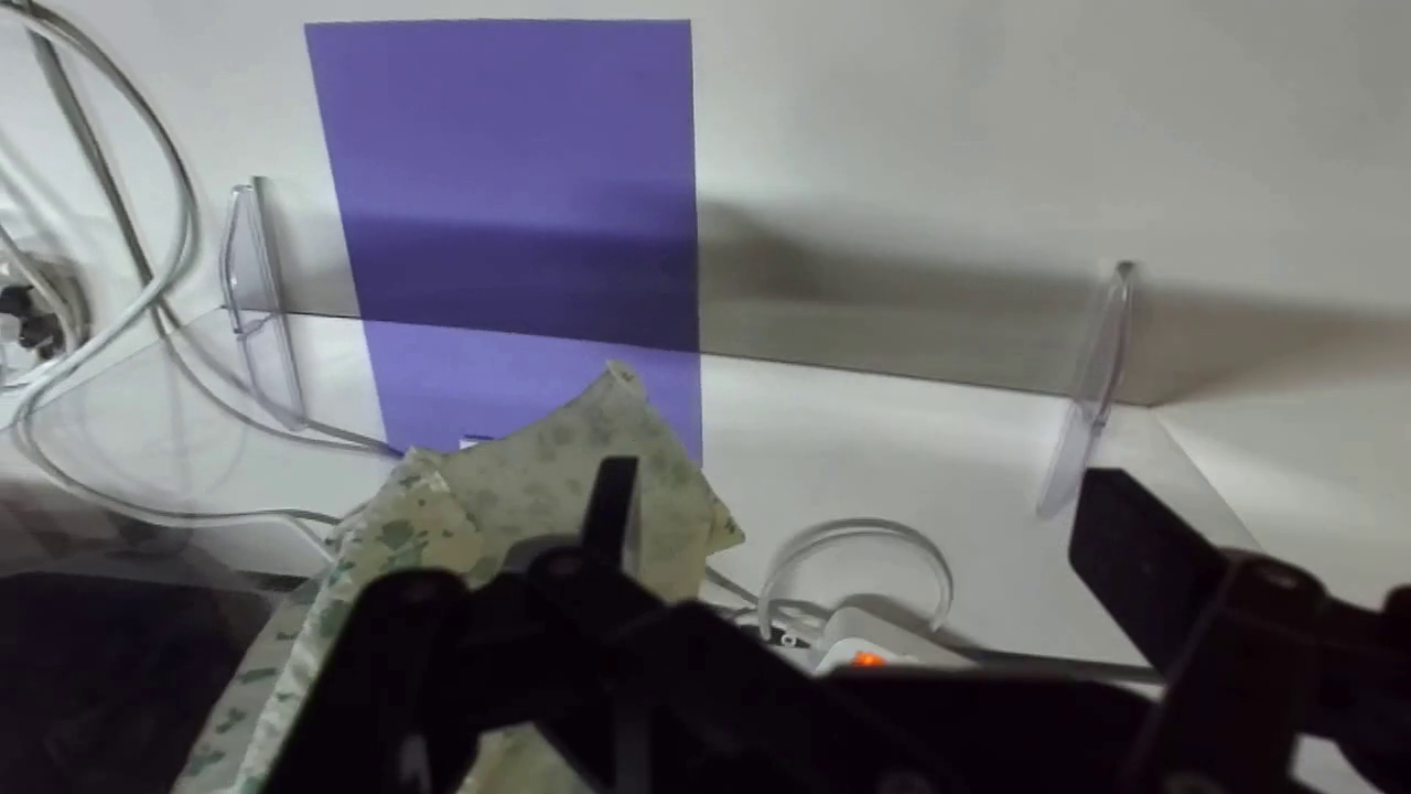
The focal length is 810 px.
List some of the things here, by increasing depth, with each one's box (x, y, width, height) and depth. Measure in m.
purple sheet: [305, 20, 395, 439]; 0.571 m
clear plastic bracket: [1036, 261, 99, 258]; 0.572 m
clear plastic bracket: [219, 178, 87, 252]; 0.608 m
white power strip: [809, 608, 165, 67]; 0.660 m
white cable: [756, 518, 198, 124]; 0.666 m

